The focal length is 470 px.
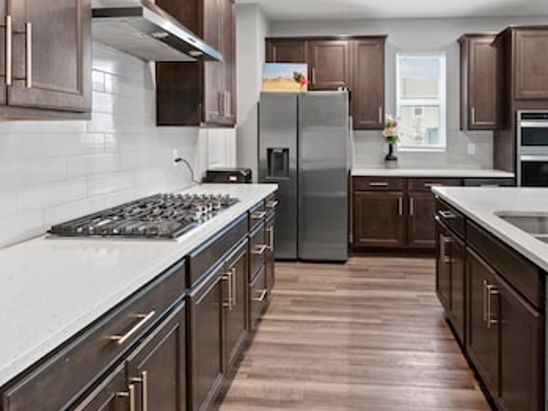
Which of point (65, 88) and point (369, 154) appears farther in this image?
point (369, 154)

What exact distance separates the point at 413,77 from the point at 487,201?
3.22 metres

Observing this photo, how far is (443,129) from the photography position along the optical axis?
545 centimetres

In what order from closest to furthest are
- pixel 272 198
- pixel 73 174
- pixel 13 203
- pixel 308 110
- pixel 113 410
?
pixel 113 410, pixel 13 203, pixel 73 174, pixel 272 198, pixel 308 110

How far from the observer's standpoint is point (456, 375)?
253 centimetres

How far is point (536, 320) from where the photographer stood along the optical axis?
5.05 feet

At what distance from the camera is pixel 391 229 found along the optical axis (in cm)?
498

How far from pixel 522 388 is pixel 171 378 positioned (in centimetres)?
123

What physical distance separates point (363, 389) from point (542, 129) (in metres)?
3.59

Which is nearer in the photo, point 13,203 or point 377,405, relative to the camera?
point 13,203

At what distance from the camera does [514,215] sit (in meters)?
2.34

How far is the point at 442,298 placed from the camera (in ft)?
10.5

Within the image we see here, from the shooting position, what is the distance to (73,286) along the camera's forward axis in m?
1.29

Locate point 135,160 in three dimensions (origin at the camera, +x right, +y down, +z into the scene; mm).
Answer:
(-787, -269, 2808)

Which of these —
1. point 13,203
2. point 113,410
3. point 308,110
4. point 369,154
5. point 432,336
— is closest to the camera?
point 113,410

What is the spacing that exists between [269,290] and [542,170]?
10.4 feet

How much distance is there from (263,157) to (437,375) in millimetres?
2857

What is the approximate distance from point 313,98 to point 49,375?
399 cm

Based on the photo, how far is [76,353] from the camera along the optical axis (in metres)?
1.09

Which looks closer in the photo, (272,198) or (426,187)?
(272,198)

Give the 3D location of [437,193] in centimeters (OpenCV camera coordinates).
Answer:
(113, -9, 317)

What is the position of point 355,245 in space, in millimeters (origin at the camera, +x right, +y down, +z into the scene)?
(890, 415, 5084)

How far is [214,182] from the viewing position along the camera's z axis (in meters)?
3.92
